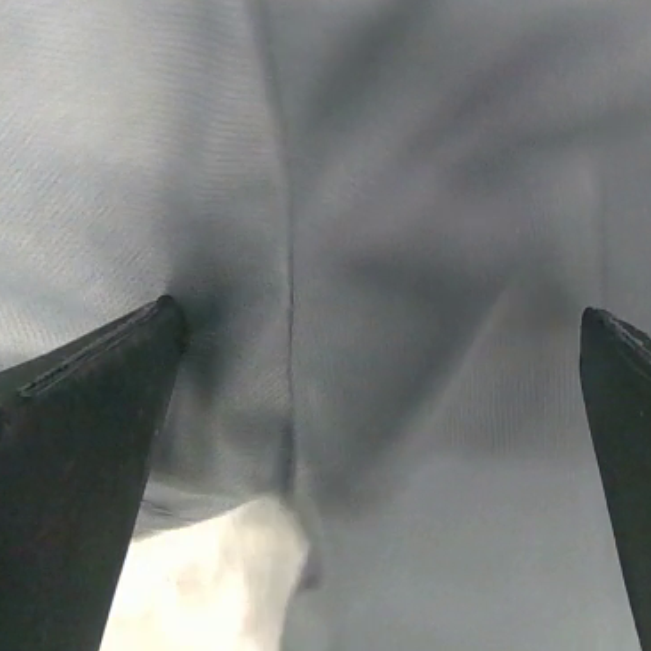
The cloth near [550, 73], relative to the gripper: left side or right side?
right
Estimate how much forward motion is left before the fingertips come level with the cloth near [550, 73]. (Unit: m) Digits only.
0.030
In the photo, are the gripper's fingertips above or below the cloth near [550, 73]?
below
